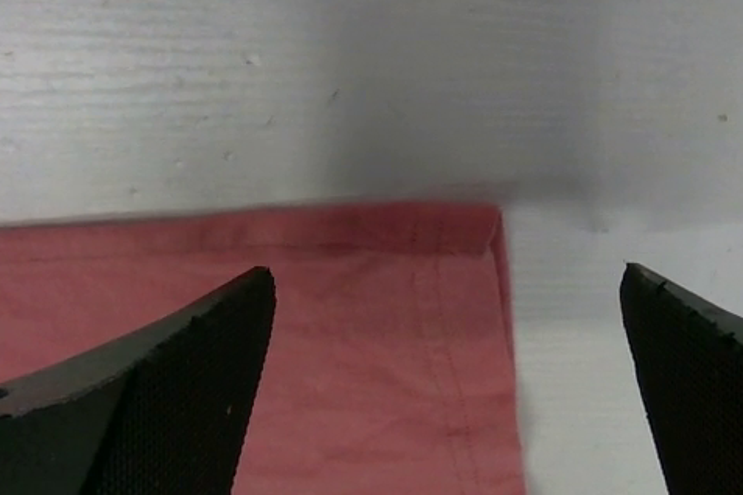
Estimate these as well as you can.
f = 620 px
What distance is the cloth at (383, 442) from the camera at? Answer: 20.3 cm
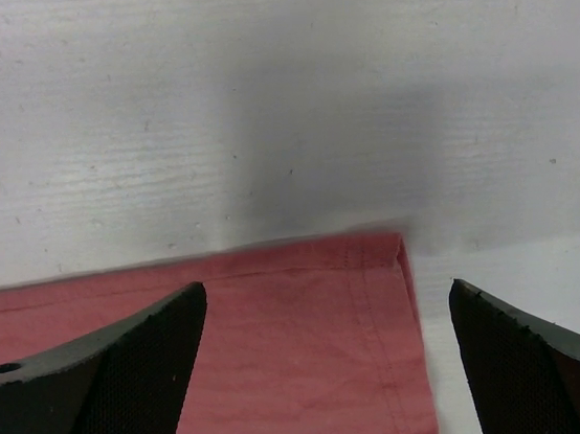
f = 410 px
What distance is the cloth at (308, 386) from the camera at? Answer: 20.4 cm
